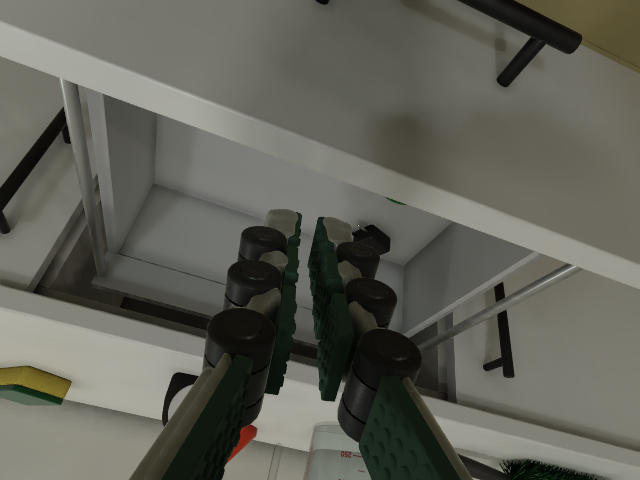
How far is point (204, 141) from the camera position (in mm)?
475

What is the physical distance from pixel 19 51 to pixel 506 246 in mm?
399

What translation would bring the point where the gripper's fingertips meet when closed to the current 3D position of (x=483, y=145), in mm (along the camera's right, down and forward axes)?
(95, -60, 81)

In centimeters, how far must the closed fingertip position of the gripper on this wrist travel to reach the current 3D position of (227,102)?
8.1

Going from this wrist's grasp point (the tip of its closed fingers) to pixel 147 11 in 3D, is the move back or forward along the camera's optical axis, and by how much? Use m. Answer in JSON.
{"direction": "forward", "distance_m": 0.041}

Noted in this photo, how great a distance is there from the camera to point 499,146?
23.5 centimetres

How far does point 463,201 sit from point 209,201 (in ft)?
1.391

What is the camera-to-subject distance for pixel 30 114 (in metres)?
0.480

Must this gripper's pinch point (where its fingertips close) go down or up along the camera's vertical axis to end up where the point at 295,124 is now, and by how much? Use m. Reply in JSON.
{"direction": "up", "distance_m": 0.059}

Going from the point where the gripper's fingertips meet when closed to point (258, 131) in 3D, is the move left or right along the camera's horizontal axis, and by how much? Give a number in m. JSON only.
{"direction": "left", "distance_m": 0.022}

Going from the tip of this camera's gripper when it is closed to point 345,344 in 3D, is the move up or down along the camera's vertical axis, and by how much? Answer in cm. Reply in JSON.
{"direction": "down", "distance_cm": 1.7}

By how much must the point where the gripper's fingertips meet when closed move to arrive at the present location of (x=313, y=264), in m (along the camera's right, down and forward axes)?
(0.003, 0.001, 0.002)

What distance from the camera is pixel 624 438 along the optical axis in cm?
54.0

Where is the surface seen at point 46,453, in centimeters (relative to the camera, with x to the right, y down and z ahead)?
(-43.4, 33.9, 66.3)

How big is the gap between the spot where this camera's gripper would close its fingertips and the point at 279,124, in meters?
0.069

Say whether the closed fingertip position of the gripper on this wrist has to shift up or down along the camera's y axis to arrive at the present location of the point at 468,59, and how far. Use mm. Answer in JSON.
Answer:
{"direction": "up", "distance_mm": 126}

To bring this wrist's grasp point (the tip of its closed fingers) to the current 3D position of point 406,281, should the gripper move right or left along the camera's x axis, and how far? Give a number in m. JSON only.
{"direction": "right", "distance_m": 0.130}

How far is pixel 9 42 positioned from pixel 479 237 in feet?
1.400

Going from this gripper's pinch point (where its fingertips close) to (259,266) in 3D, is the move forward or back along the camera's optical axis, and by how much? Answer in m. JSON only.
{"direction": "back", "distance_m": 0.036}

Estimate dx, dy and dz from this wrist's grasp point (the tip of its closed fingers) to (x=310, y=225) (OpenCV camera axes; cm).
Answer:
(-0.8, -2.8, 42.8)
